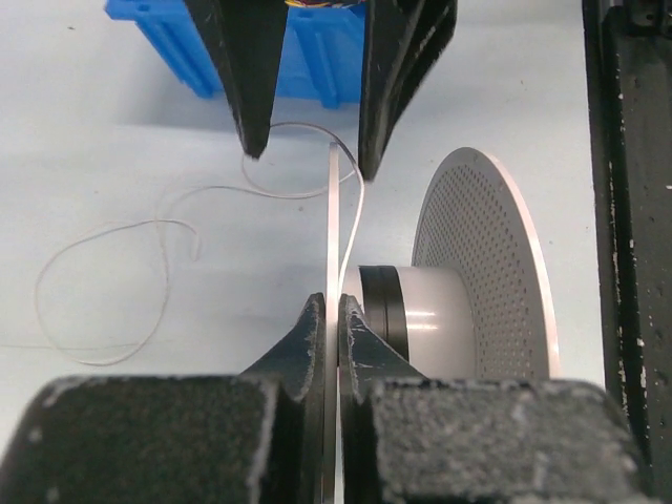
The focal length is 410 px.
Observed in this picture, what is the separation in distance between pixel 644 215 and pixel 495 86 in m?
0.169

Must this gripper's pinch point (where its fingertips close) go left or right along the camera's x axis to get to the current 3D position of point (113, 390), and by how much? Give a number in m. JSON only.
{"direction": "left", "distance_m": 0.017}

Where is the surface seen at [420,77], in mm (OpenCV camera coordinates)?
(36, -78, 180)

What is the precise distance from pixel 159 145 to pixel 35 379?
0.814 ft

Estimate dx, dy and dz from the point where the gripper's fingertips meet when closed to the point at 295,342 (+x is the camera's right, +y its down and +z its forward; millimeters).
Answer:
(-9, 3, -51)

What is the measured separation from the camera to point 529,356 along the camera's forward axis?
13.0cm

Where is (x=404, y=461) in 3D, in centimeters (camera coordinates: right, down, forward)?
(0.5, 1.6, 3.1)

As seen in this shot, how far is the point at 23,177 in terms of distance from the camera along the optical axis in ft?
1.427

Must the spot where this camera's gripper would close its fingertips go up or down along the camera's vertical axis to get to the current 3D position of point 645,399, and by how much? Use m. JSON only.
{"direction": "down", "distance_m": 0.085}

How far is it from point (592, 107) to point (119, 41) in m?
0.507

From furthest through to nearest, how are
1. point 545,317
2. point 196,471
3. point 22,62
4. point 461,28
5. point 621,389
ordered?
point 22,62, point 461,28, point 621,389, point 545,317, point 196,471

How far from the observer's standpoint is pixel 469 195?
0.180 meters

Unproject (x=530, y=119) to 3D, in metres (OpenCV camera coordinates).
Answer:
(0.172, -0.122, 0.367)

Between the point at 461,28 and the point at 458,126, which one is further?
the point at 461,28

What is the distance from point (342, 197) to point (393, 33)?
0.232m

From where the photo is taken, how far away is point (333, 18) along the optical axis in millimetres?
290

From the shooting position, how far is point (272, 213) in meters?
0.378

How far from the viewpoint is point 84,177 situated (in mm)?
422

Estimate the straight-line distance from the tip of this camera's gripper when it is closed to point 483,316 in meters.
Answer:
0.063

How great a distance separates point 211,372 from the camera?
34.4 centimetres

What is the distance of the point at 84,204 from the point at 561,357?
45.8cm

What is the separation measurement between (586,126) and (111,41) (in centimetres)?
51.3

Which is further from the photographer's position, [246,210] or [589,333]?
[246,210]

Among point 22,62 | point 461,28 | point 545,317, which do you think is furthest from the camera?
point 22,62

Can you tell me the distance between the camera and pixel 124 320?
1.214ft

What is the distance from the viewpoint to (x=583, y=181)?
13.51 inches
